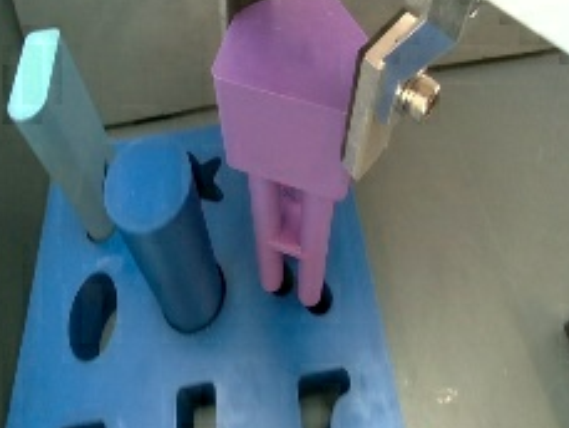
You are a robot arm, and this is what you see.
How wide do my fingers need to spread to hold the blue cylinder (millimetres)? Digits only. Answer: 37
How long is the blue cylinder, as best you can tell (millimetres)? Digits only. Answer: 101
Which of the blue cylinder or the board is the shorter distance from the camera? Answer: blue cylinder
